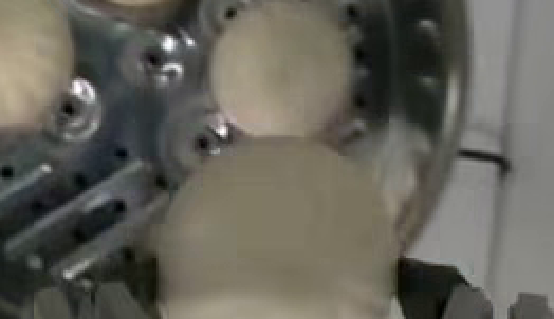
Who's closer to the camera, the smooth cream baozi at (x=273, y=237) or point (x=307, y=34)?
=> the smooth cream baozi at (x=273, y=237)
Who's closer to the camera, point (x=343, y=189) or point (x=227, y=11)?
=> point (x=343, y=189)
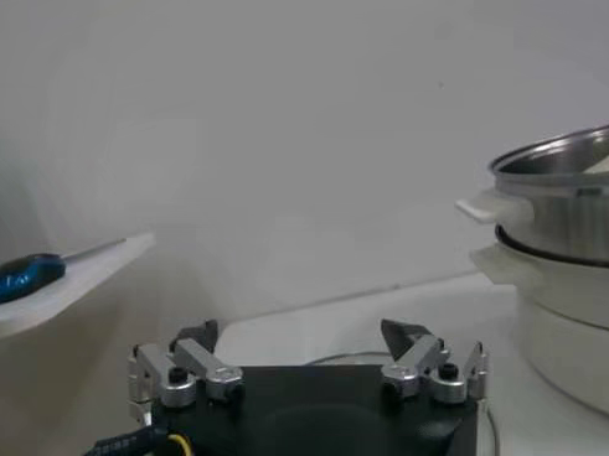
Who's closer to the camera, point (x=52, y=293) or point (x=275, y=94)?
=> point (x=52, y=293)
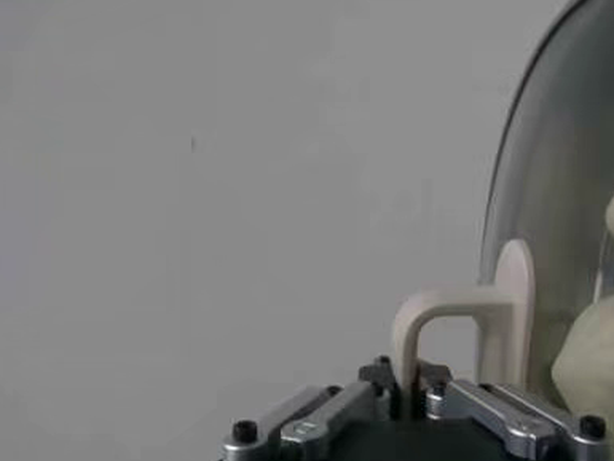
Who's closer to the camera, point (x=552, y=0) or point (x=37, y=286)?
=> point (x=552, y=0)
